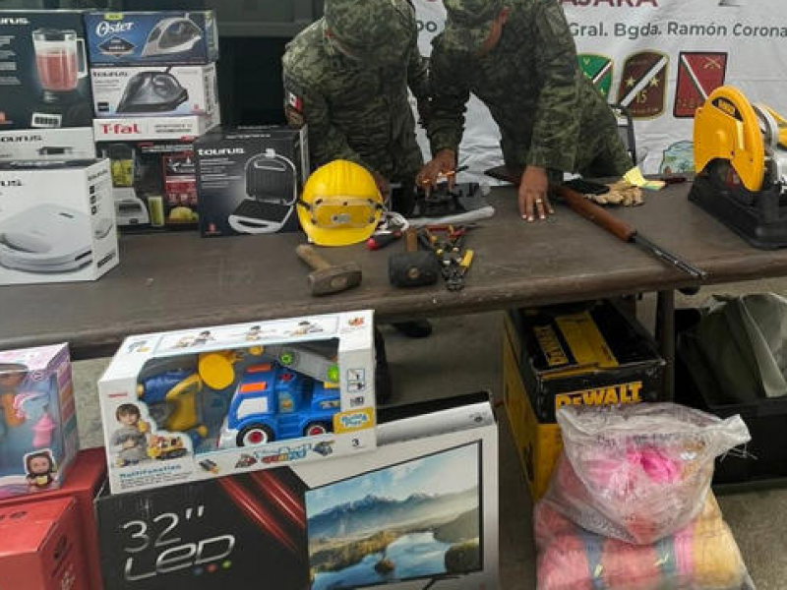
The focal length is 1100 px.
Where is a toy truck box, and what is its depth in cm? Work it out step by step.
Position in the image: (238, 399)
Opposite edges: (104, 425), (372, 372)
Span in pixels = √((372 - 104)² + (425 - 372)²) = 273 px
Actual span ≈ 47.8 cm
Distance = focal length × actual span / span in pixels = 1100 × 47.8 / 273 = 192.6 cm
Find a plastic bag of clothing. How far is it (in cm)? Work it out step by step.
Position in the image: (638, 466)
Opposite edges: (546, 494), (749, 437)
Span in pixels = √((749 - 546)² + (494 - 437)²) = 211 px
Actual span ≈ 42.6 cm
Distance = focal length × actual span / span in pixels = 1100 × 42.6 / 211 = 222.1 cm
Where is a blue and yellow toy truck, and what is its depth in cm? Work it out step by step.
Position in the image: (277, 406)
Opposite edges: (224, 419), (338, 394)
Span in pixels = √((338 - 224)² + (419 - 394)²) = 117 px
Actual span ≈ 20.5 cm
Distance = focal length × actual span / span in pixels = 1100 × 20.5 / 117 = 192.7 cm
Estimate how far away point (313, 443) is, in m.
1.950
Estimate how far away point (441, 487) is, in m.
2.096
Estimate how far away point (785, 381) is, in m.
2.501
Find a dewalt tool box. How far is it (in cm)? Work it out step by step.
Position in the image: (570, 373)
Opposite edges: (513, 434), (625, 316)
Span in pixels = √((625 - 513)² + (434 - 316)²) = 163 px
Actual span ≈ 36.6 cm
Distance = focal length × actual span / span in pixels = 1100 × 36.6 / 163 = 247.0 cm
